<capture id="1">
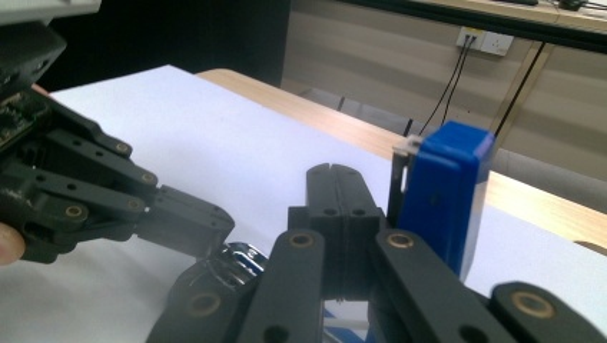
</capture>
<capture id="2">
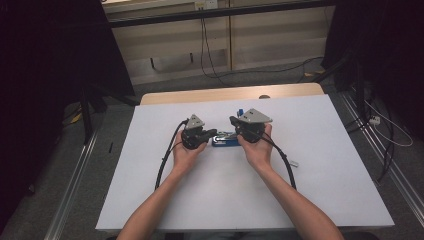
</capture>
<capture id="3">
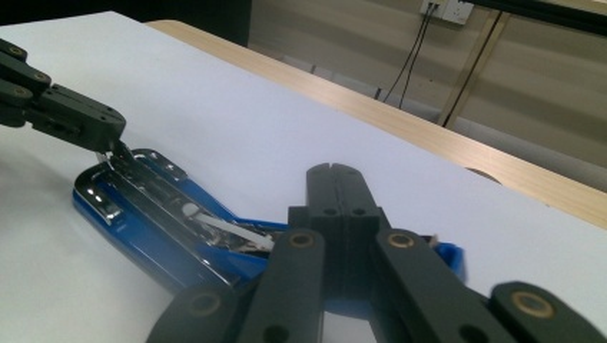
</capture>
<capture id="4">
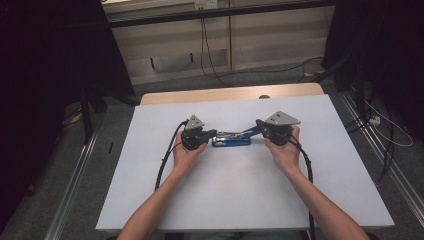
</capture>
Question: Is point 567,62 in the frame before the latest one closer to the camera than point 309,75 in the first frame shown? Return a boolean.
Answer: true

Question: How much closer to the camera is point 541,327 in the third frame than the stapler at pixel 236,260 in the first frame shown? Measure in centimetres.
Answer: 12.5 centimeters

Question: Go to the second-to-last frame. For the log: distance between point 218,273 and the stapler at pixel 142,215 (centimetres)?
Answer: around 5.7 centimeters

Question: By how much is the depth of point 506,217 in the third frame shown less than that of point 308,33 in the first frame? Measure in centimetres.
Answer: 122.9 centimeters

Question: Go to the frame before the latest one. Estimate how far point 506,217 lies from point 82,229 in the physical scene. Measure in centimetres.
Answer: around 28.2 centimeters

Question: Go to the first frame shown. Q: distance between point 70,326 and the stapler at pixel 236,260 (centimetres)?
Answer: around 8.8 centimeters

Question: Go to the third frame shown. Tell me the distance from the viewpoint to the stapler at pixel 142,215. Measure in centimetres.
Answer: around 16.7 centimeters

